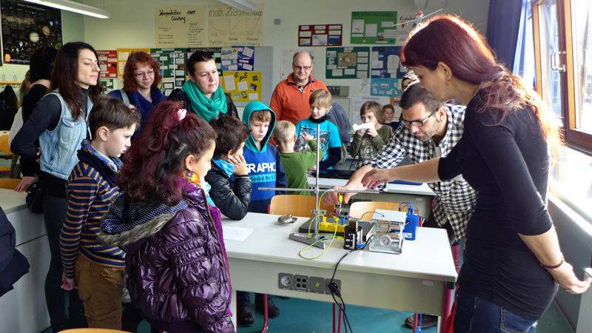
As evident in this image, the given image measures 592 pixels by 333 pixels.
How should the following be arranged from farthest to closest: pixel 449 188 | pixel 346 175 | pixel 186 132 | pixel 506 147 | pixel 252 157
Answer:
pixel 346 175 → pixel 252 157 → pixel 449 188 → pixel 186 132 → pixel 506 147

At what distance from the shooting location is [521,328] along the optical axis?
1062 mm

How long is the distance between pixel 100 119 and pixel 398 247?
1.35 meters

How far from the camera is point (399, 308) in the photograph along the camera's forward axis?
1583 mm

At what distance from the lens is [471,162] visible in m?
1.07

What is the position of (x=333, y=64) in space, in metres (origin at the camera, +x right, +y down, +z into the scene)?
(0.52, -1.42, 5.86)

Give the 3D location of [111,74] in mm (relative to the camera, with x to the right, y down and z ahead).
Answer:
(-2970, -1482, 6824)

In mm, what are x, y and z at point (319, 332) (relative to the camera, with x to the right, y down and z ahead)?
(127, 904, 2309)

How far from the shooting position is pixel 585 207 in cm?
242

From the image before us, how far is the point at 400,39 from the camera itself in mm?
5582

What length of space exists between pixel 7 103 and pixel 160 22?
2.42 metres

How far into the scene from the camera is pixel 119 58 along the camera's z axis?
22.2ft

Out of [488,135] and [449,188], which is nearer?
[488,135]

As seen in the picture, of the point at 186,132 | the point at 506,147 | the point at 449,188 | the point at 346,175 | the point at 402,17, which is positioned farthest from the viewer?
the point at 402,17

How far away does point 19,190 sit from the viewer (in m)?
2.38

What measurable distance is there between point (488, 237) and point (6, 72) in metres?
7.06

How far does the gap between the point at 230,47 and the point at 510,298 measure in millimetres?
5782

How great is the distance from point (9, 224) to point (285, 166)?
62.9 inches

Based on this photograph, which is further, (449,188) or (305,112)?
(305,112)

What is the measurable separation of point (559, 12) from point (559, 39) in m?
0.16

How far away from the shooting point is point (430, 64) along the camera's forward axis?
1082 mm

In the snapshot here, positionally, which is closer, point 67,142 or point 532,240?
point 532,240

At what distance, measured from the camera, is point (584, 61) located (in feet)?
8.43
